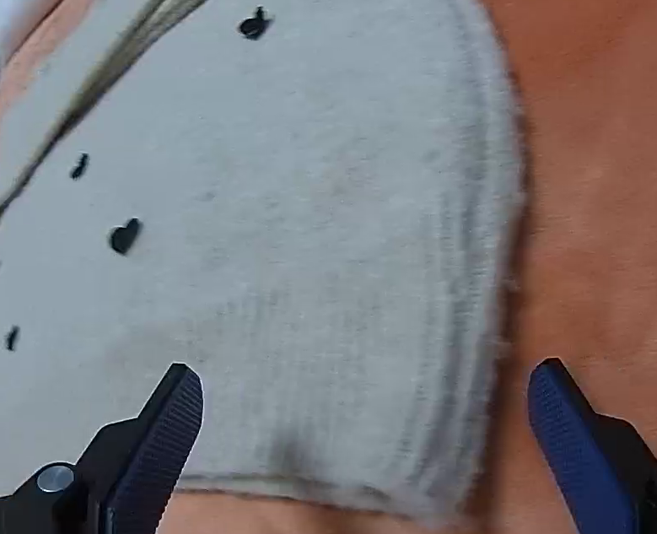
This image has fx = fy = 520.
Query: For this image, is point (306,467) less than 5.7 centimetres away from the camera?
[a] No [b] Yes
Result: [a]
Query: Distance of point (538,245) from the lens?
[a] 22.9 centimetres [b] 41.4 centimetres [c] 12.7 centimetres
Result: [c]
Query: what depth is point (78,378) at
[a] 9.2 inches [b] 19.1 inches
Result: [a]
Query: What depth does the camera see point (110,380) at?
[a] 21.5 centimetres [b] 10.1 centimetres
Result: [a]
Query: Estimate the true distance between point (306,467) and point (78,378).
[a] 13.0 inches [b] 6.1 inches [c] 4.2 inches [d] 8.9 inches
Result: [b]
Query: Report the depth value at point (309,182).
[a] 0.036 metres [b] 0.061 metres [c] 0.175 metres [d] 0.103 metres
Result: [c]
